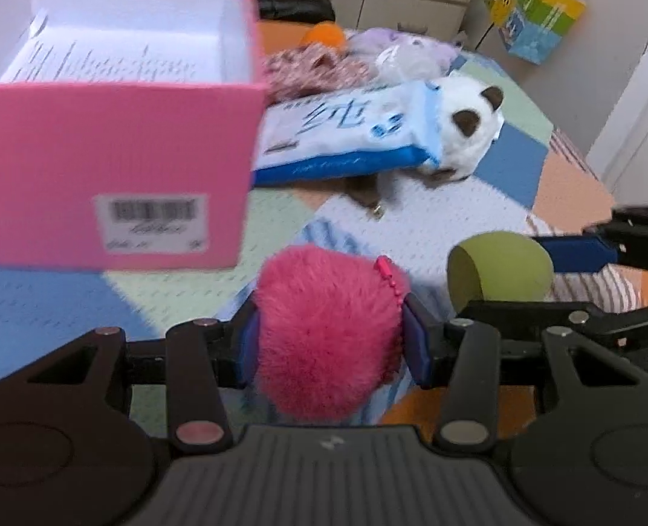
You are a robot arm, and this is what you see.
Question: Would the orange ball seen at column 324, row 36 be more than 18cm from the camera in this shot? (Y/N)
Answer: Y.

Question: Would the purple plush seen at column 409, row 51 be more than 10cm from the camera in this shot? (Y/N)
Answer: Y.

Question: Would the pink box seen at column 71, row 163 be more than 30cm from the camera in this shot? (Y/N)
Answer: N.

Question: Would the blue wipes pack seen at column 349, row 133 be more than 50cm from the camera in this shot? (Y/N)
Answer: N.

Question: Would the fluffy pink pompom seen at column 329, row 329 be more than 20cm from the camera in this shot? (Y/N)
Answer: N.

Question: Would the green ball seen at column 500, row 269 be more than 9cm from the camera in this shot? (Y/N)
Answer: Y.

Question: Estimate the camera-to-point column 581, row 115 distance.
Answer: 81.8cm.

